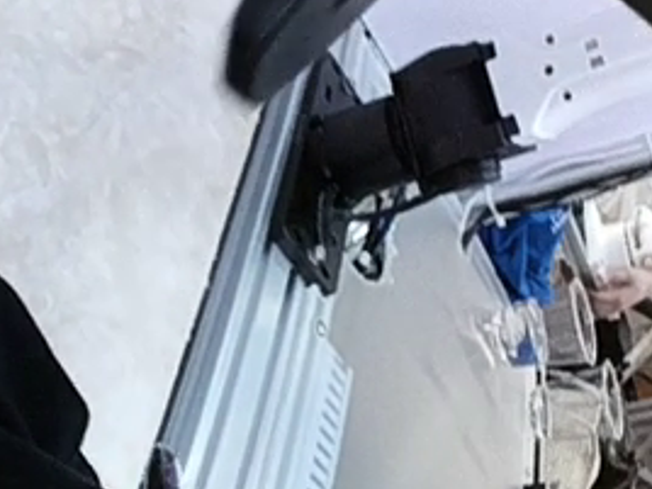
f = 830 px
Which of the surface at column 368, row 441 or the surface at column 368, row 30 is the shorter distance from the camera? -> the surface at column 368, row 441
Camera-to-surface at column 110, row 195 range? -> 39.2 centimeters
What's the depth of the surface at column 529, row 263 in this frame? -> 94.9 centimeters
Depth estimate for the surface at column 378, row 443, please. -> 58.0 centimeters
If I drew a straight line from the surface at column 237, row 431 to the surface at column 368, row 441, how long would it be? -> 15.9 centimeters
